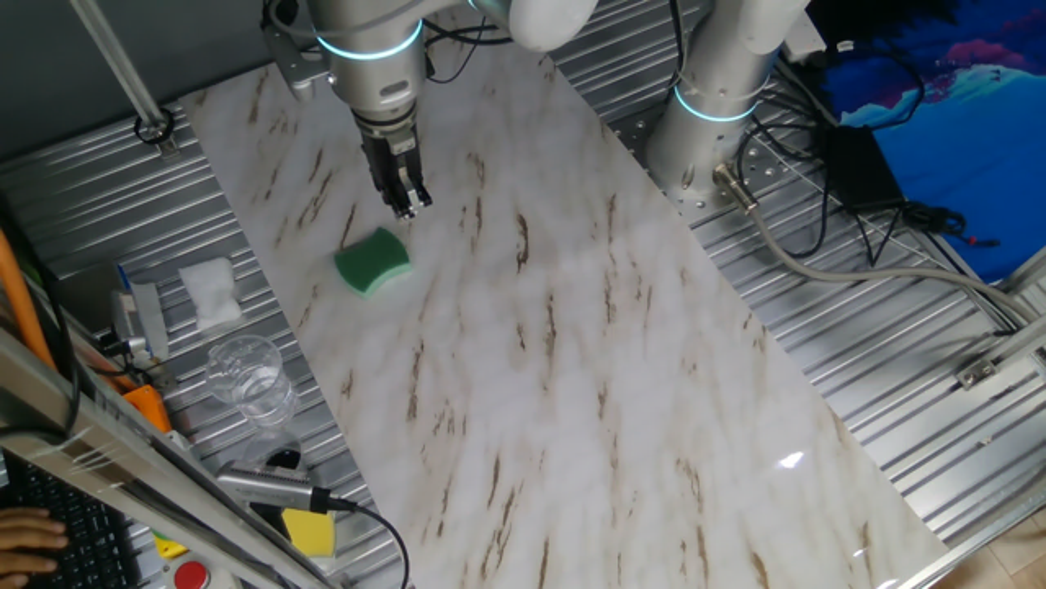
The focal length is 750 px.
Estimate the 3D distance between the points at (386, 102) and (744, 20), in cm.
46.1
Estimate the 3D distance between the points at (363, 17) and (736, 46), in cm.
52.3
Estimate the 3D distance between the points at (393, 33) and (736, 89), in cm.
54.3
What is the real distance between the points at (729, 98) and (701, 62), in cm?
6.8
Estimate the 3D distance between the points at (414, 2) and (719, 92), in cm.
51.7
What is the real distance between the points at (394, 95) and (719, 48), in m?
0.467
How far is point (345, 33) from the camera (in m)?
0.659
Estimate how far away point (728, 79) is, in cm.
101.1
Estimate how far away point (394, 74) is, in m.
0.711
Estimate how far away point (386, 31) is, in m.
0.664
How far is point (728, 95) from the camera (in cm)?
103.7
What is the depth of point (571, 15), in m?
0.645
